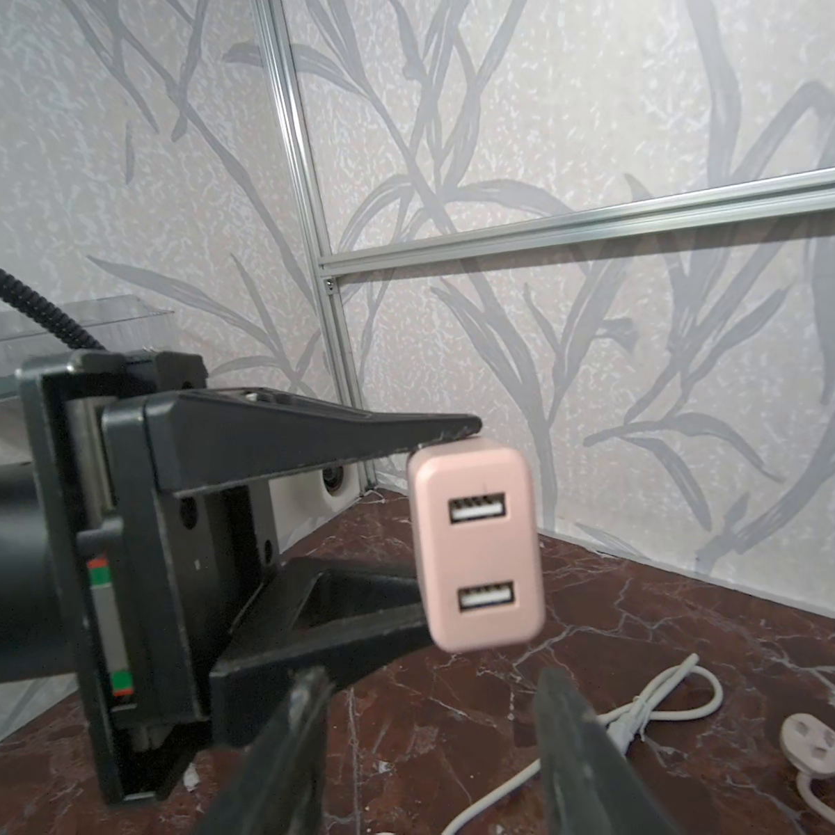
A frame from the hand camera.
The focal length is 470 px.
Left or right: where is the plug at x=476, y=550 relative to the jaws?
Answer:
To center on the plug at x=476, y=550, the arm must translate right.
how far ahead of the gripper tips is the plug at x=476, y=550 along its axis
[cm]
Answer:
In the pointing direction, the distance still to close between the jaws and the plug at x=476, y=550 is 1.6 centimetres.
